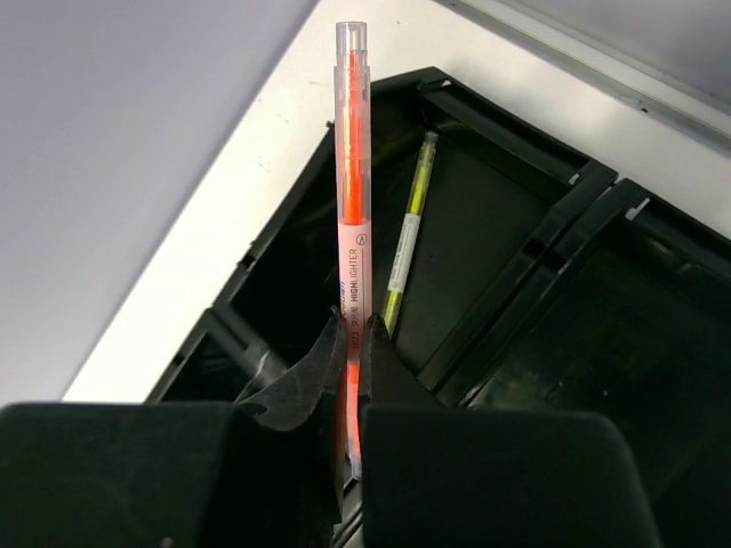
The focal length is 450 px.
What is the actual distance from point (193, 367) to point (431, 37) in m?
0.26

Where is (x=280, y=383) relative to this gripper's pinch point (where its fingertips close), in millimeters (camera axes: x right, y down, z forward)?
(-14, 4, -57)

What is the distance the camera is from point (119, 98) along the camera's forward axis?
0.27m

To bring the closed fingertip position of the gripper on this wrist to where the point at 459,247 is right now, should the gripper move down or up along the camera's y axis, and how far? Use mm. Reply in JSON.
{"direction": "up", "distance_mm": 33}

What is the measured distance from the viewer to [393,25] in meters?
0.31

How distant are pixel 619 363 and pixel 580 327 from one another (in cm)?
2.6

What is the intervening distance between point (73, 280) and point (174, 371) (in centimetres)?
14.8

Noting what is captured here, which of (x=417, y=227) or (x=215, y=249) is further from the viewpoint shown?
(x=215, y=249)

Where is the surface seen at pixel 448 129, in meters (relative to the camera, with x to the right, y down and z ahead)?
(0.042, -0.082, 0.261)

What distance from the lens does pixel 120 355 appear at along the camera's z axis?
37.6 centimetres

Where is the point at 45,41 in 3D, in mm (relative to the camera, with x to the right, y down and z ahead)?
(-168, -117, 226)

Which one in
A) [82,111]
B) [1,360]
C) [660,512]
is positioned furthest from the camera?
[1,360]

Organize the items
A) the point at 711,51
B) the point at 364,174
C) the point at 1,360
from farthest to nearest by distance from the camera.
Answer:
the point at 1,360, the point at 711,51, the point at 364,174

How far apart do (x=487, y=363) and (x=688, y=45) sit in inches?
8.37

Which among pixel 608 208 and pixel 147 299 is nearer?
pixel 608 208

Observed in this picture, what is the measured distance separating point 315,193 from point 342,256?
0.11 metres

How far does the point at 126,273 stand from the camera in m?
0.36

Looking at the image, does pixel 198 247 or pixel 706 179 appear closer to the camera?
pixel 706 179

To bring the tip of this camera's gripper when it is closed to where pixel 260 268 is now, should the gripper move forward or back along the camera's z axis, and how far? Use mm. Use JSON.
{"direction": "forward", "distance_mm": 90}

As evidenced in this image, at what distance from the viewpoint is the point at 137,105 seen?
28.2 cm

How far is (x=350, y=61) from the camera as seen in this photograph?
0.11 meters

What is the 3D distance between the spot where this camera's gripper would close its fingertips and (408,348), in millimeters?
133

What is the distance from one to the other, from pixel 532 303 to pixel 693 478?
5.02 inches

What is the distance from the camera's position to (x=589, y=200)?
19.0 cm

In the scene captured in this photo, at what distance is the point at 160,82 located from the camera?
0.28 meters

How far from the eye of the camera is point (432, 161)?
0.28m

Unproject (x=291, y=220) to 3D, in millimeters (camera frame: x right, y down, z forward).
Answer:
(-44, -26, 234)
